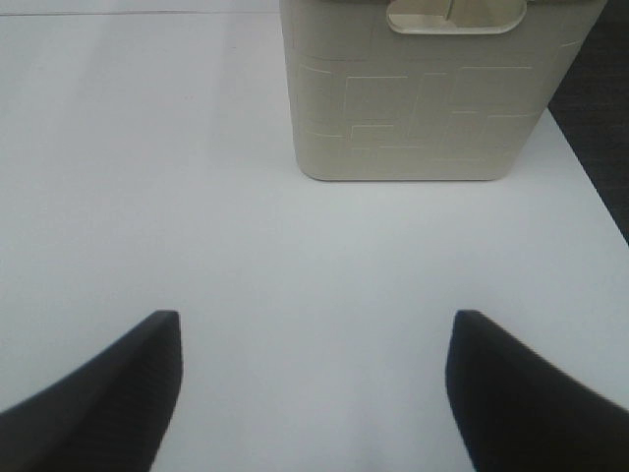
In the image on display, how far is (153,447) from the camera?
0.338 feet

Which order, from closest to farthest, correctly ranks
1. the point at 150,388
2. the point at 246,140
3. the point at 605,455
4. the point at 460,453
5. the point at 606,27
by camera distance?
1. the point at 605,455
2. the point at 150,388
3. the point at 460,453
4. the point at 246,140
5. the point at 606,27

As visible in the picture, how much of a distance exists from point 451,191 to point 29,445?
436 millimetres

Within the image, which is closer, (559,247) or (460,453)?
(460,453)

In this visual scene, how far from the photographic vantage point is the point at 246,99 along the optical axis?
0.548 m

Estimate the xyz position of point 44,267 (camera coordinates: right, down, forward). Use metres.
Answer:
(-0.220, 0.040, 0.404)

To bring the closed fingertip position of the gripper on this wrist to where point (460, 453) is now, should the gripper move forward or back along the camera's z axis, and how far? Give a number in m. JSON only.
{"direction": "forward", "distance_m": 0.204}

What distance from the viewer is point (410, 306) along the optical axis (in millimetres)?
391

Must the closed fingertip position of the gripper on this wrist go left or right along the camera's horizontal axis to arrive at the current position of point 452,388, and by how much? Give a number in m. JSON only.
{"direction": "right", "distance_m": 0.032}

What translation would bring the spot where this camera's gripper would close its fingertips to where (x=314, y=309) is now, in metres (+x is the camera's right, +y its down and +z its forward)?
(-0.001, 0.040, 0.270)

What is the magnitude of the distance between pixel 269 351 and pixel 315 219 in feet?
0.422

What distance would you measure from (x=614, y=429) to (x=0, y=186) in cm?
51.5

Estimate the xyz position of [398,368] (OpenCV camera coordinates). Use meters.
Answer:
(0.061, 0.109, 0.362)

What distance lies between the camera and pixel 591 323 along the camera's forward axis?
0.377 metres

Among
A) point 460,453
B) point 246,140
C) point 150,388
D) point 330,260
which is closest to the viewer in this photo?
point 150,388

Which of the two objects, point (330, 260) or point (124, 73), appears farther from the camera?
point (124, 73)

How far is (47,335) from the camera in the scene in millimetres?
368

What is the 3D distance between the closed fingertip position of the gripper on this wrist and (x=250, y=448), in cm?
24.6

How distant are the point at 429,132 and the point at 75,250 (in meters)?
0.312

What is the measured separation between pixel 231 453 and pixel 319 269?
15.2 centimetres

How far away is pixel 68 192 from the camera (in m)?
0.456

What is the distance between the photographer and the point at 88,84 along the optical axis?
0.557m

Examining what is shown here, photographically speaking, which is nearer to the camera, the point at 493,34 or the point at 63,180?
the point at 493,34

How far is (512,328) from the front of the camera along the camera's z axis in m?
0.376

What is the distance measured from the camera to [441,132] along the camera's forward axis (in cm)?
40.6

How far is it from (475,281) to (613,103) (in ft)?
6.031

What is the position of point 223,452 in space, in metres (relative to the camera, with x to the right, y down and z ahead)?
(-0.060, 0.155, 0.329)
